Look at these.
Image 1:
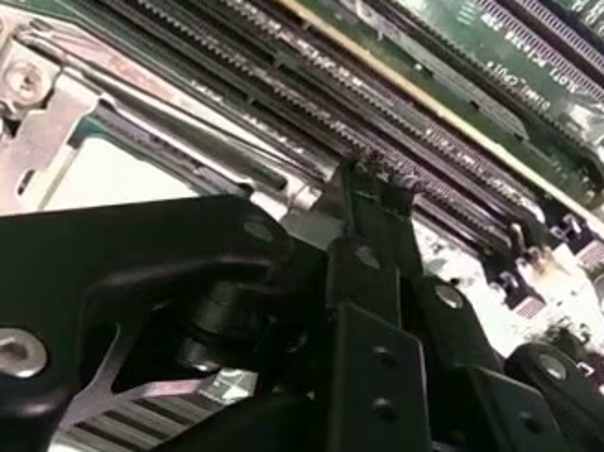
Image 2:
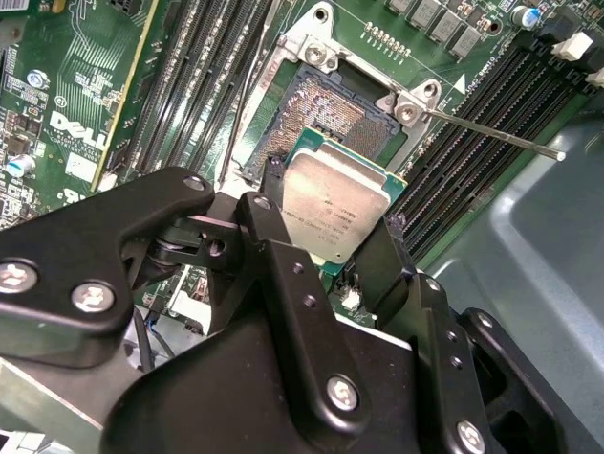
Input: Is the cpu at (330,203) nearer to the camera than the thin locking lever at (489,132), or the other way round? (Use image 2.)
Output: Closer: the thin locking lever
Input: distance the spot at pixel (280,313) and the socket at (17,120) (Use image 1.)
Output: roughly 8.5 centimetres
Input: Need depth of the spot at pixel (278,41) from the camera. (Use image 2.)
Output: Roughly 15.0 centimetres from the viewpoint.
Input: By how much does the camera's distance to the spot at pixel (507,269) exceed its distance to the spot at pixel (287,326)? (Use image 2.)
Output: Roughly 9.5 centimetres farther from the camera.
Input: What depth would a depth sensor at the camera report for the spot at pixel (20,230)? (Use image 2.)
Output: It's roughly 6.6 centimetres from the lens.
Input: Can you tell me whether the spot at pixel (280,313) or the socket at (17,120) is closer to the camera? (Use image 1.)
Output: The spot at pixel (280,313), I think.
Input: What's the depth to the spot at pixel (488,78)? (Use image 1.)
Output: 15.6 centimetres from the camera.
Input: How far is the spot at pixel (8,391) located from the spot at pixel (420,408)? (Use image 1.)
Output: Roughly 4.6 centimetres in a straight line.
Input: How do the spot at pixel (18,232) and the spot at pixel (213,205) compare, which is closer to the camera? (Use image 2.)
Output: That's the spot at pixel (18,232).
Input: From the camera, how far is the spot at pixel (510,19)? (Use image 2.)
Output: That's 14.8 centimetres.
